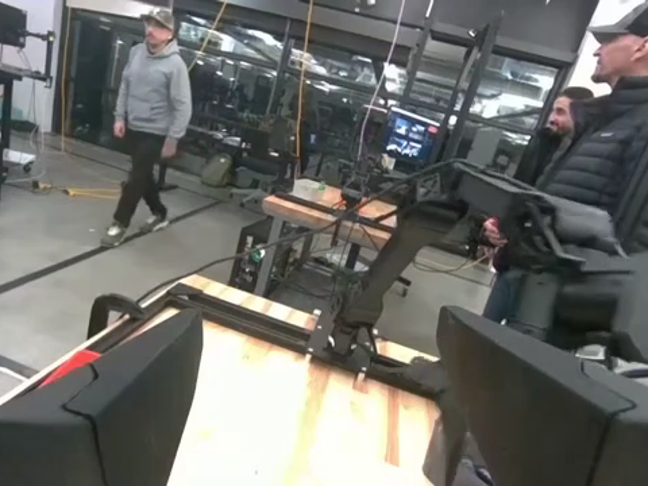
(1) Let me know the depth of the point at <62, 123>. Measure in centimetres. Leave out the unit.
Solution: 487.7
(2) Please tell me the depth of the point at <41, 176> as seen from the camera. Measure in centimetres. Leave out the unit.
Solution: 437.5
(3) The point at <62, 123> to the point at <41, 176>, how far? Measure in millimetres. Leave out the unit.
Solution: 862
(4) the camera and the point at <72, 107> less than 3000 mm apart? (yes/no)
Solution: no
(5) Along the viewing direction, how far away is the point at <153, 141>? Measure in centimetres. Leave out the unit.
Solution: 319.1
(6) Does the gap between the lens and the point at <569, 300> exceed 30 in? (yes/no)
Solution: no
